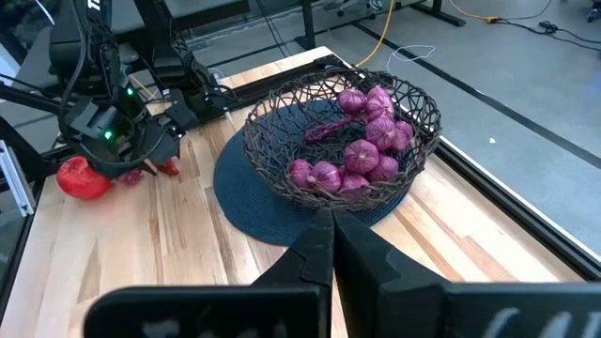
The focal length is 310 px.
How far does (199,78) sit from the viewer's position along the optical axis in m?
0.67

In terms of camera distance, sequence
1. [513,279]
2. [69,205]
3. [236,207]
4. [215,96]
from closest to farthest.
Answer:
[513,279] → [236,207] → [69,205] → [215,96]

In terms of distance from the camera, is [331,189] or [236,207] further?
[236,207]

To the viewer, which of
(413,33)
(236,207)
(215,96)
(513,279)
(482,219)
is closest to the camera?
(513,279)

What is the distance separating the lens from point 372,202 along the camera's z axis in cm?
38.7

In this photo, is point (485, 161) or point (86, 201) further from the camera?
point (485, 161)

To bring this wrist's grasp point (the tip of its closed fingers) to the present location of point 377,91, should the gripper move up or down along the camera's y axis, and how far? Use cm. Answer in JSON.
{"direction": "up", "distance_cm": 14.7}

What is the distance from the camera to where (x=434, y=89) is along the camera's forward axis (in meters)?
2.16

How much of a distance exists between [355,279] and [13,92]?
73.2 cm

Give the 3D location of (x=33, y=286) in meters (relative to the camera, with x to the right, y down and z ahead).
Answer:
(-0.417, 0.181, 0.460)

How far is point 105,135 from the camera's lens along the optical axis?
401 millimetres

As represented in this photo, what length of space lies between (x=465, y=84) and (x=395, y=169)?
6.868ft

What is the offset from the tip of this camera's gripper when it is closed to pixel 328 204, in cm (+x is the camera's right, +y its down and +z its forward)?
(1.7, 2.7, 27.9)

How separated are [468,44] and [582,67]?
793 mm

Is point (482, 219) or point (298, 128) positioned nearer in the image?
point (482, 219)

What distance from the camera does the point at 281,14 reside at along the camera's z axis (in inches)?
134.67

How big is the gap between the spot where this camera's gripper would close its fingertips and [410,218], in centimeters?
38.1

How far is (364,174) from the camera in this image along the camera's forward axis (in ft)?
1.34

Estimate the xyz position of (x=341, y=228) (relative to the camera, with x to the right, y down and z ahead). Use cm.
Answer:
(1.0, 1.7, 8.7)

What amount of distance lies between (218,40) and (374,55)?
170.2cm

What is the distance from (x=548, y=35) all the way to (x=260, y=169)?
3.12 metres

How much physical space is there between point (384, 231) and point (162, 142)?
0.38 m

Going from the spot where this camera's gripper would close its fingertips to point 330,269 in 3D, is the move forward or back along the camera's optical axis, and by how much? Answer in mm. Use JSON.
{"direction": "back", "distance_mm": 45}

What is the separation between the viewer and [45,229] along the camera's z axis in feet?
1.77

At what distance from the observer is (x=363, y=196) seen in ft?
1.25

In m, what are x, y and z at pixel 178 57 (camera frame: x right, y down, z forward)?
(-0.255, -0.221, 0.604)

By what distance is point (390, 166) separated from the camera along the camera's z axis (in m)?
0.40
